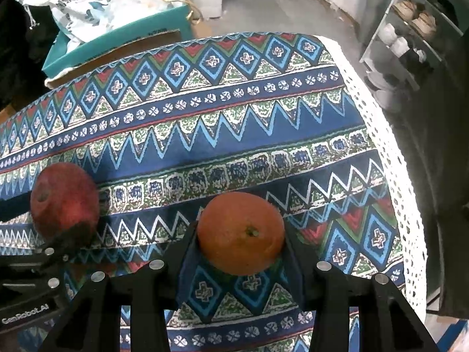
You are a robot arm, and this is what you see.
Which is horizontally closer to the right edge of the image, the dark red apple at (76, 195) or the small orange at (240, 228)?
The small orange
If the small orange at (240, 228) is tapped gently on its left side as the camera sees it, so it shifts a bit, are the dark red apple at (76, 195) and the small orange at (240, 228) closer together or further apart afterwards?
Further apart
